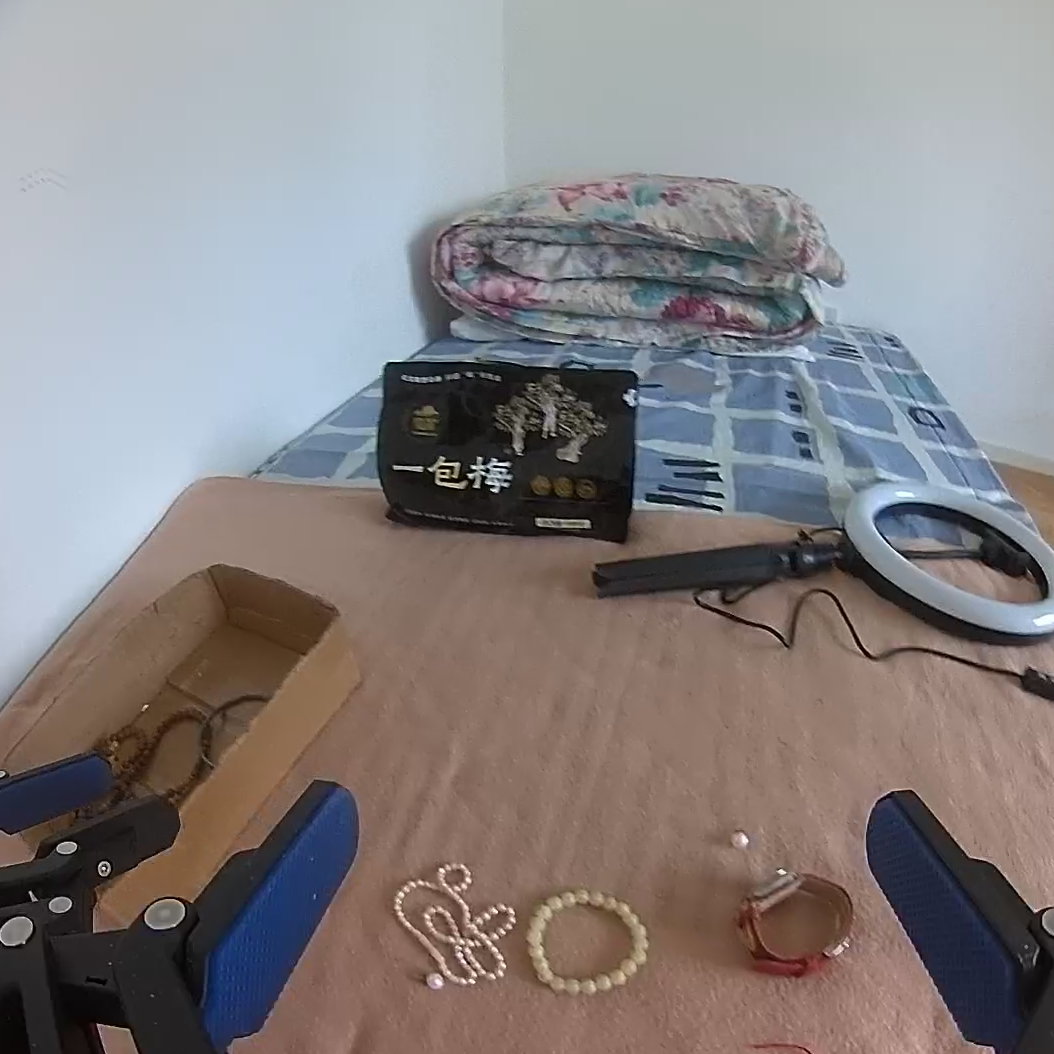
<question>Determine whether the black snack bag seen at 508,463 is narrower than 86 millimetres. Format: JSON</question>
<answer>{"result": false}</answer>
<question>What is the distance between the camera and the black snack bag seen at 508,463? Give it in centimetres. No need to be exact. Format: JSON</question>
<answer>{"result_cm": 53}</answer>
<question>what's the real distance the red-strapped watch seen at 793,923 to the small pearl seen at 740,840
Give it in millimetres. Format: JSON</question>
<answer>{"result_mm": 58}</answer>
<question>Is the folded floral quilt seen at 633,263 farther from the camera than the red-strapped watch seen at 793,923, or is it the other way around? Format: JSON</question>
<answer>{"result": "folded floral quilt"}</answer>
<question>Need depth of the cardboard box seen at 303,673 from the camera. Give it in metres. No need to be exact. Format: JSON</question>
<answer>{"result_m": 0.35}</answer>
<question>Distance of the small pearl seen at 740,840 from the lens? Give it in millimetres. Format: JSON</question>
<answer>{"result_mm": 324}</answer>
